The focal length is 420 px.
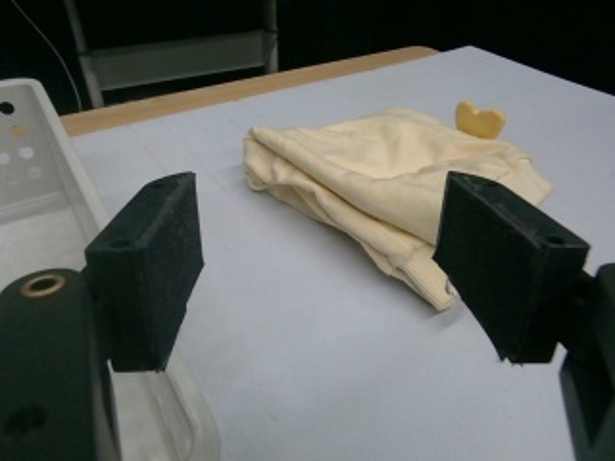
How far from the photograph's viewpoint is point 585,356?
0.074 m

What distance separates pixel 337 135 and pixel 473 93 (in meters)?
0.250

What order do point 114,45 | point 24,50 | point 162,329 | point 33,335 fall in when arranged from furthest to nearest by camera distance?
point 114,45
point 24,50
point 162,329
point 33,335

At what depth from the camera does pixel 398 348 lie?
0.715 feet

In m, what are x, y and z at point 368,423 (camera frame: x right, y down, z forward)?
(0.027, 0.086, 0.186)

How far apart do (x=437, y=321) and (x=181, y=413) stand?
164 mm

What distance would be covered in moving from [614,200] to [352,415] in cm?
29.2

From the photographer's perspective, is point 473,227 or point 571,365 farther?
point 473,227

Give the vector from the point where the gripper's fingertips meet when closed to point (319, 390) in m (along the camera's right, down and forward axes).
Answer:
(0.003, 0.080, 0.089)

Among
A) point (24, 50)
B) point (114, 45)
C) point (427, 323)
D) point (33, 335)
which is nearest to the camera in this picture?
point (33, 335)

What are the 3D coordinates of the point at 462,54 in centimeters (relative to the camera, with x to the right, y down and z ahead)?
(22.5, -25.6, 61.0)

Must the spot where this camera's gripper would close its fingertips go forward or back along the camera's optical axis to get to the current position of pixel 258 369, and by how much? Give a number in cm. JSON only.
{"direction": "forward", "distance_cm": 9.5}

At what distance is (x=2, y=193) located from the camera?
0.283m

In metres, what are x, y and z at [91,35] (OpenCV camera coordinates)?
(-0.737, -0.664, 1.398)

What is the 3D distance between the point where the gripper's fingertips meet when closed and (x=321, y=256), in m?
0.163

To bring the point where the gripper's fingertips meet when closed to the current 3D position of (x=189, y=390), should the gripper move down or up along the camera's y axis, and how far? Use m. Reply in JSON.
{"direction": "down", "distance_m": 0.046}

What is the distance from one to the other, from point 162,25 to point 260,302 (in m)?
1.573

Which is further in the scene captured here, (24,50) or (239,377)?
(24,50)

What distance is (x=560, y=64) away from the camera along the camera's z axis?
0.939 m

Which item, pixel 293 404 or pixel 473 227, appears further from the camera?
pixel 293 404

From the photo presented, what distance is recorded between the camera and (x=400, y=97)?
48.1 cm

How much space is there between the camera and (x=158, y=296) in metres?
0.079

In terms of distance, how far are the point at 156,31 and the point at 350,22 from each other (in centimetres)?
72.0

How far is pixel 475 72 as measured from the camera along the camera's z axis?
556 millimetres

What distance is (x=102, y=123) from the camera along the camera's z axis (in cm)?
42.4

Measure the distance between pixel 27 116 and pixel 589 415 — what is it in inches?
12.78

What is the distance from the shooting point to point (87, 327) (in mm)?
62
